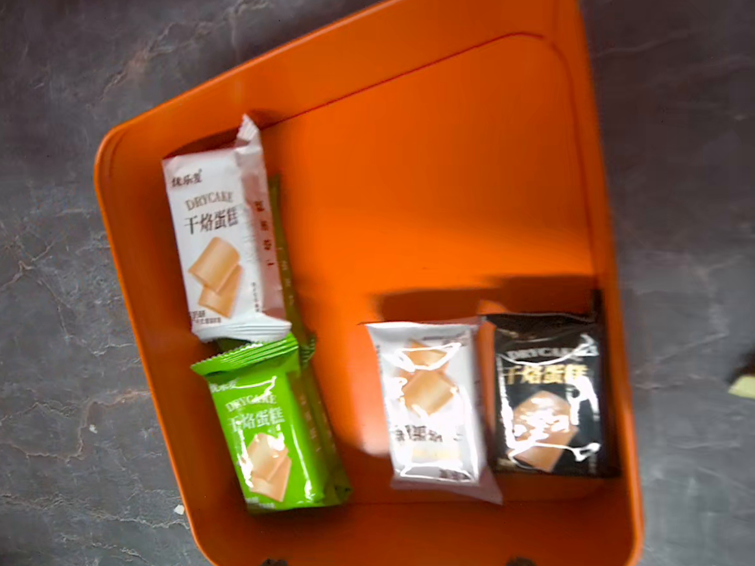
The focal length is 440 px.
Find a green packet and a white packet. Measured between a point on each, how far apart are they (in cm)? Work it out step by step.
Green packet: pixel (264, 391), depth ≈ 20.1 cm
White packet: pixel (217, 180), depth ≈ 18.8 cm
Difference across the image ≈ 8.8 cm
Depth difference = 20.1 - 18.8 = 1.3 cm
Total distance = √(difference across the image² + depth difference²) = √(8.8² + 1.3²) = 8.9 cm
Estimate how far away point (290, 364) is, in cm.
19.9
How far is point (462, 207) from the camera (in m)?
0.19
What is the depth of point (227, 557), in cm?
19.9
